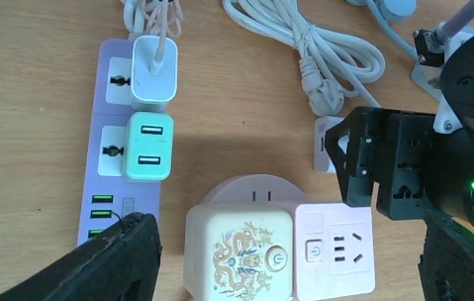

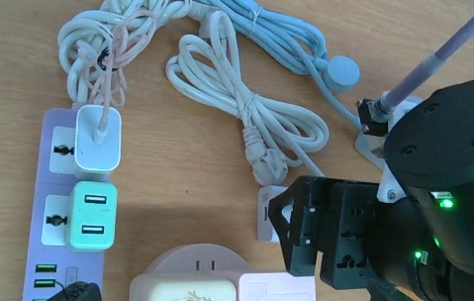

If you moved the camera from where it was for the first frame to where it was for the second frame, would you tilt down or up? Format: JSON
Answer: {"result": "up"}
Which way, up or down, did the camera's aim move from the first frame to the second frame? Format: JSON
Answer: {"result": "up"}
